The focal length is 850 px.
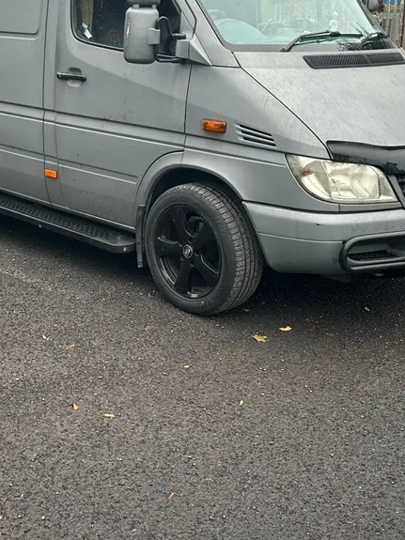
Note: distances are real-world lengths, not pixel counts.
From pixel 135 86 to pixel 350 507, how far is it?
9.13ft

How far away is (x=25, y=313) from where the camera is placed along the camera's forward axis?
5.01 metres

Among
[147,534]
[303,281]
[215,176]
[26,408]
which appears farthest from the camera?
[303,281]

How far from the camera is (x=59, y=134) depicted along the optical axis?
5.56 meters

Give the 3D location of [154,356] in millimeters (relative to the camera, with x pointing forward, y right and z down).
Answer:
(4518, -253, 446)

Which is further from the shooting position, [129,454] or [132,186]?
[132,186]

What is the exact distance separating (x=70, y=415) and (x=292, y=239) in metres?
1.48

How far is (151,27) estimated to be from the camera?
4689 mm

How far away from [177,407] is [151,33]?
2078 mm

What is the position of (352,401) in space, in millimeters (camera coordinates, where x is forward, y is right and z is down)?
(4147, 697, 606)

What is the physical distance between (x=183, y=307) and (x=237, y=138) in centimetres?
108

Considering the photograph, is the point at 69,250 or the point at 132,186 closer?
the point at 132,186

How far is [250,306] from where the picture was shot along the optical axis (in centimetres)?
523

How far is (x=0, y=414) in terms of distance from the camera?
3846 millimetres

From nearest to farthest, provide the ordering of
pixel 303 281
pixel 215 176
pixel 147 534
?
pixel 147 534 → pixel 215 176 → pixel 303 281

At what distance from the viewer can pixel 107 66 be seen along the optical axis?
516 cm

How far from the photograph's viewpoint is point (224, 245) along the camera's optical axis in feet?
15.6

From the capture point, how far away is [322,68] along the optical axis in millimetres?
4802

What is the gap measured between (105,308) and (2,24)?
222cm

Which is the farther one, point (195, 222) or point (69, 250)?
point (69, 250)

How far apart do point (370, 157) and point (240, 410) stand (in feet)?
4.84

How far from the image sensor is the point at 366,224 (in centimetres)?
447

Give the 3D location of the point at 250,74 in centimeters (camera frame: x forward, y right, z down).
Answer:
(458, 26, -106)
